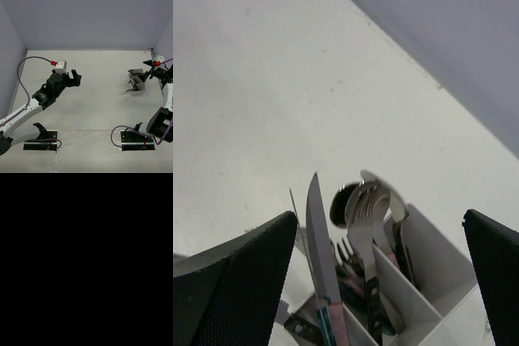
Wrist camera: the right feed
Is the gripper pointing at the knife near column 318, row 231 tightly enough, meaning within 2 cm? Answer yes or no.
No.
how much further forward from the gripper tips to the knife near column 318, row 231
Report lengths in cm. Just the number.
1.1
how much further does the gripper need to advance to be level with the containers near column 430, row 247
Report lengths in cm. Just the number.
3.8
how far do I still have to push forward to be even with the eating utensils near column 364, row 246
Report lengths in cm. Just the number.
3.2
